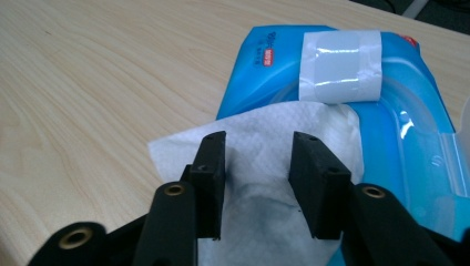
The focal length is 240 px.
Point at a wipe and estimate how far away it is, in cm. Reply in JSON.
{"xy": [339, 79], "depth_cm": 11.5}
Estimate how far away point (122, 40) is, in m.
0.27
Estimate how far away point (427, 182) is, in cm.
9.7
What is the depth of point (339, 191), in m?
0.07
